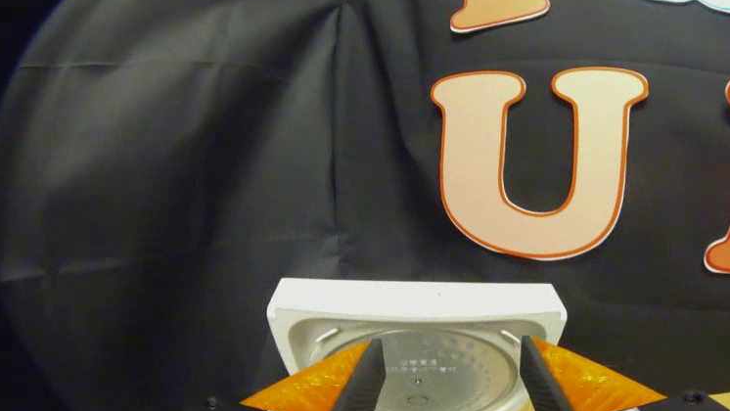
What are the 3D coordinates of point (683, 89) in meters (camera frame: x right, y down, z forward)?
(0.378, -0.175, 0.209)

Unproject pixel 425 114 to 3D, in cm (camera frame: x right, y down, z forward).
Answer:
(10.4, -18.8, 54.4)

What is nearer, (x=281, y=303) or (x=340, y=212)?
(x=281, y=303)

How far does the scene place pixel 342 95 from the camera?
0.668 m

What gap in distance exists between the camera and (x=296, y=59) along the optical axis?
0.635 m

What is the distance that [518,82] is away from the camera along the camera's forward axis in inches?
14.99

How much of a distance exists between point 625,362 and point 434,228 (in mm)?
445

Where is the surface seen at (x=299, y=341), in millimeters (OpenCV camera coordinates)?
(-58, 120, 227)

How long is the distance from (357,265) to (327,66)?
20.35 inches

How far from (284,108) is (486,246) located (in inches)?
19.94

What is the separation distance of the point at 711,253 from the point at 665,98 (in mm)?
247

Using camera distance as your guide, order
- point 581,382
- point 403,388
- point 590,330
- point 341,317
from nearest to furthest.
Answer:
point 581,382
point 341,317
point 403,388
point 590,330

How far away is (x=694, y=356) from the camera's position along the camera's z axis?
230 millimetres

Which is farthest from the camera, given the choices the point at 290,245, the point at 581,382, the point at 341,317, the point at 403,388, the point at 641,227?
the point at 290,245

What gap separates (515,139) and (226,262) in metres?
0.559

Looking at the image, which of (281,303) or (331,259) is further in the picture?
(331,259)

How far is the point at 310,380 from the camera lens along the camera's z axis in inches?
4.27

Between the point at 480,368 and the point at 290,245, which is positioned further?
the point at 290,245

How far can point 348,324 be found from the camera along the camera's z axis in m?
0.217

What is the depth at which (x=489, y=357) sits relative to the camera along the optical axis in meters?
0.220

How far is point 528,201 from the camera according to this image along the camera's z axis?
39.8cm

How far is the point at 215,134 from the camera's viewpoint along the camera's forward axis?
1.758 ft

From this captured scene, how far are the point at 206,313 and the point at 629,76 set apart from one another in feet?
2.675
